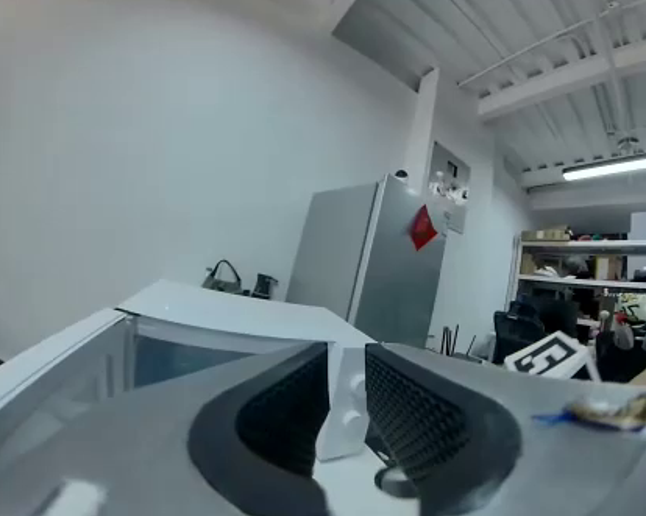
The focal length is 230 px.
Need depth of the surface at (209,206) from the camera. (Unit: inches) 44.7in
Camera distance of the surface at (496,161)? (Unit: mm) 2044mm
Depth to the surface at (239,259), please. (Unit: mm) 1207mm
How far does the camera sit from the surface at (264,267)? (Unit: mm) 1255mm
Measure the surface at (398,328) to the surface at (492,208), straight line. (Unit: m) 1.995m
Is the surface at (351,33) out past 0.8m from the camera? Yes
